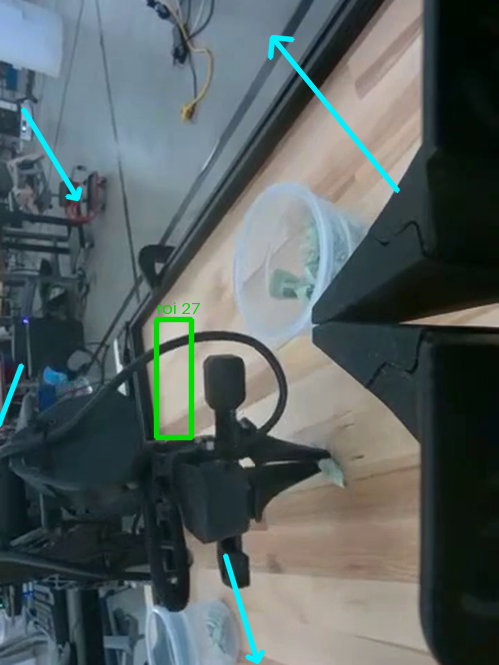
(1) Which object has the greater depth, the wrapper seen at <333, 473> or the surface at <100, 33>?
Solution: surface at <100, 33>
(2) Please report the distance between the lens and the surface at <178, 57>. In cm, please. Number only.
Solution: 286
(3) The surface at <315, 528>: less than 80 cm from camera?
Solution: yes
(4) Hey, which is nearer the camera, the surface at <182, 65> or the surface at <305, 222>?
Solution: surface at <305, 222>
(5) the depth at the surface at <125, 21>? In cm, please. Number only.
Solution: 373
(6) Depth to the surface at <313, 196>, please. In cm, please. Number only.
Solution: 29
